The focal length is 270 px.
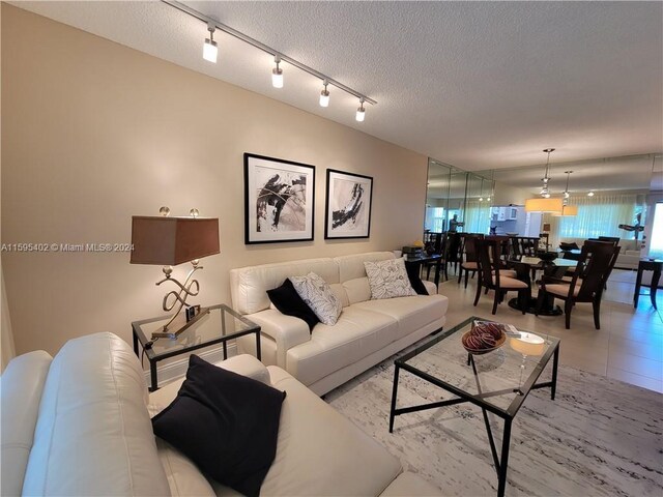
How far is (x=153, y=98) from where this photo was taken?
2006 millimetres

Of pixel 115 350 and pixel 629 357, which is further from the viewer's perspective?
pixel 629 357

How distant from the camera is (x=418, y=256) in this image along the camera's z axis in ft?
14.0

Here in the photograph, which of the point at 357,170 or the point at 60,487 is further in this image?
the point at 357,170

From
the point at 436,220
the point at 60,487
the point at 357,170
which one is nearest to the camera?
the point at 60,487

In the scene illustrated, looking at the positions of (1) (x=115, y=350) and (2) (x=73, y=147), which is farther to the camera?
(2) (x=73, y=147)

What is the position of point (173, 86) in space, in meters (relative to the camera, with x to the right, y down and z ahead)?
(-1.20, -1.23, 2.09)

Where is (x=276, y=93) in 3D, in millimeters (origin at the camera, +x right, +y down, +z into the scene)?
(-515, -1438, 2553)

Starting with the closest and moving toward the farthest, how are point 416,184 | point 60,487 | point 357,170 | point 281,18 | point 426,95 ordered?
point 60,487 → point 281,18 → point 426,95 → point 357,170 → point 416,184

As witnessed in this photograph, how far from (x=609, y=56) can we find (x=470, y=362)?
7.47ft

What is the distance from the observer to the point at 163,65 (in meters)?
2.04

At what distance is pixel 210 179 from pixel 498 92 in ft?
8.52

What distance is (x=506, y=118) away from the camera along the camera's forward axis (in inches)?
117

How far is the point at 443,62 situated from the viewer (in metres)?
1.96

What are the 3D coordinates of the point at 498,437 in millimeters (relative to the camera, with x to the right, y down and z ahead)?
(1074, 1214, 1765)

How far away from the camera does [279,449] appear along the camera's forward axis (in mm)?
1094

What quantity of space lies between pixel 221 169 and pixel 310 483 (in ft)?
7.40

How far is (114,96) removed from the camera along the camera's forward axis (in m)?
1.85

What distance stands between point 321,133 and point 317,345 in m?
2.31

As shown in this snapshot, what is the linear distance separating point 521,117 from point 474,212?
13.0 feet

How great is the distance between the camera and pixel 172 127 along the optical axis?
6.89 ft

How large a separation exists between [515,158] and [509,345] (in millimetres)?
4023

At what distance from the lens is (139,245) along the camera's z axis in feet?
5.18
